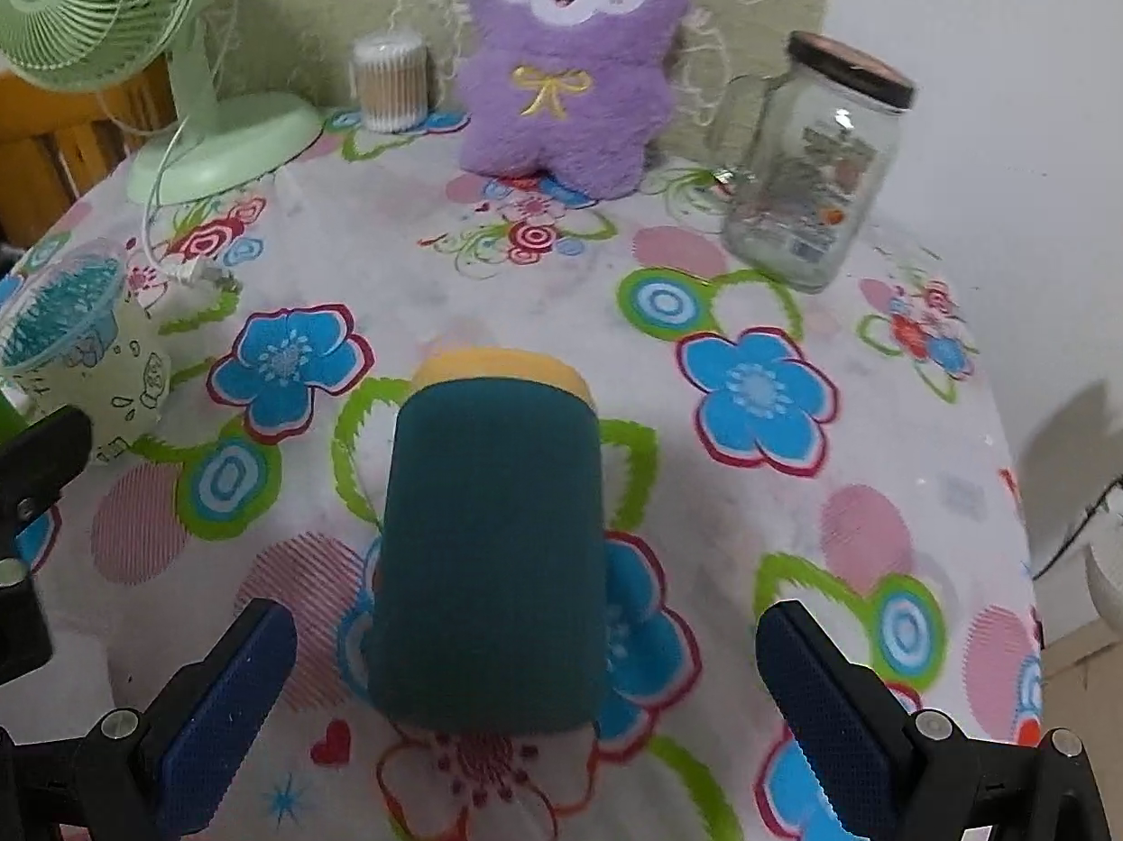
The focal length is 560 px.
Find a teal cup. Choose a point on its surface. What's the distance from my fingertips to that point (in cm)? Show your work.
Where the fingertips would meet: at (530, 600), depth ≈ 12.9 cm
Teal cup: at (486, 554), depth ≈ 13.5 cm
Ahead = object depth − fingertip depth = 13.5 − 12.9 = 0.6 cm
Right of the fingertips ≈ -1.1 cm
Down from the fingertips ≈ -1.0 cm
Distance = √(ahead² + right² + down²) = √(0.6² + (-1.1)² + (-1.0)²) = 1.6 cm
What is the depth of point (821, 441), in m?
0.228
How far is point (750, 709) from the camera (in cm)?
16.3
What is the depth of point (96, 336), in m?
0.160
